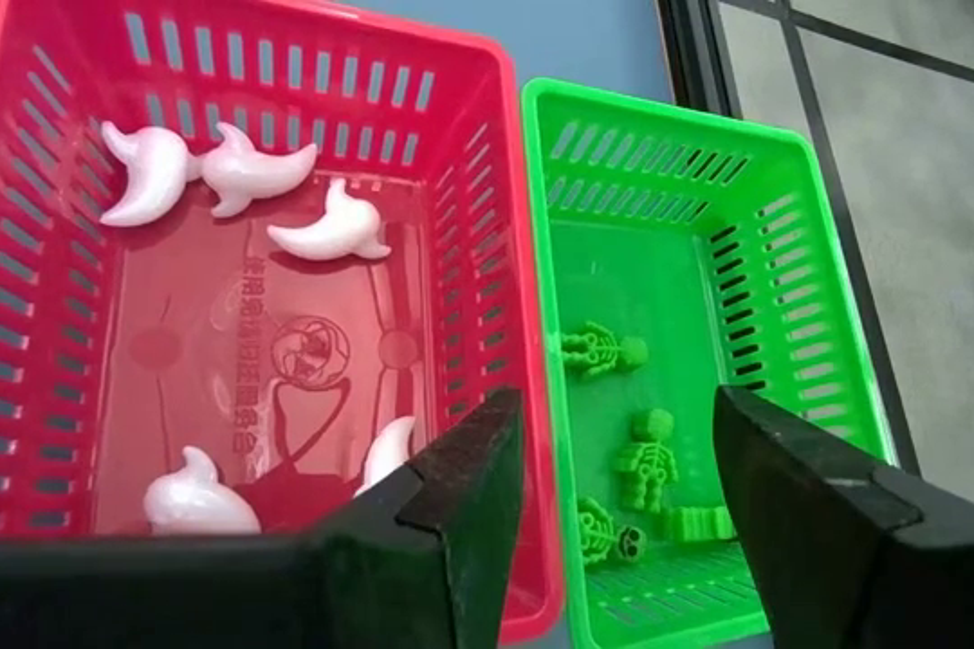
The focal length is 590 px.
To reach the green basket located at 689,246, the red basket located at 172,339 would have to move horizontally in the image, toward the right.
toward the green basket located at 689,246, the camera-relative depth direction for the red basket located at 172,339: farther
